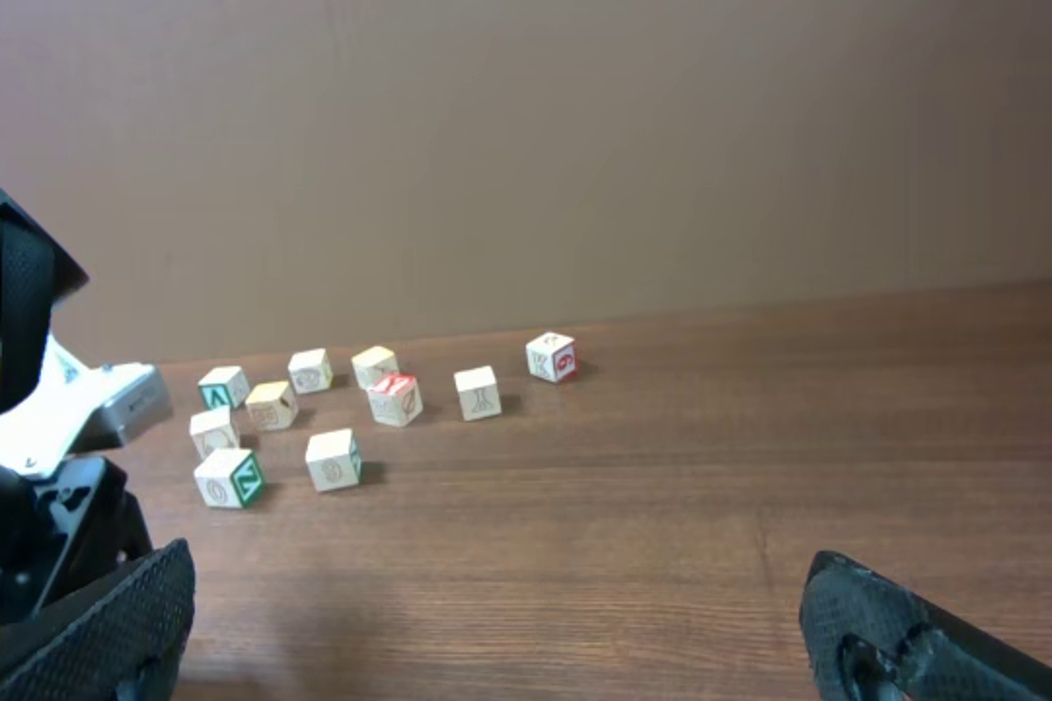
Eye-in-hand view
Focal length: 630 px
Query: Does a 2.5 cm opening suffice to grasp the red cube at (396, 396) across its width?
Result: nope
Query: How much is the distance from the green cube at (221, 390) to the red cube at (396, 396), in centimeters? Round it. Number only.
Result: 19
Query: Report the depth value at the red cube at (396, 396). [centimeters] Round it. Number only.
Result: 49
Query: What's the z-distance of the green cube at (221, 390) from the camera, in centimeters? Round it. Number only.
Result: 57
